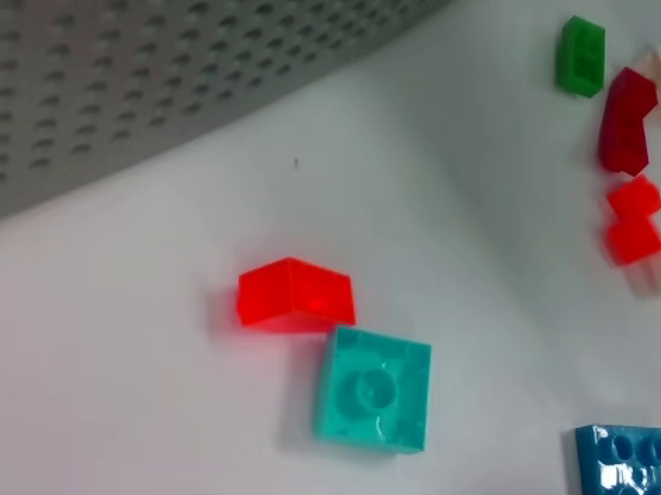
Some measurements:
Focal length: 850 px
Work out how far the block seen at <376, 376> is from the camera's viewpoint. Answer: 0.257 meters
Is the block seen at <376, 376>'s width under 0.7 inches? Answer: no
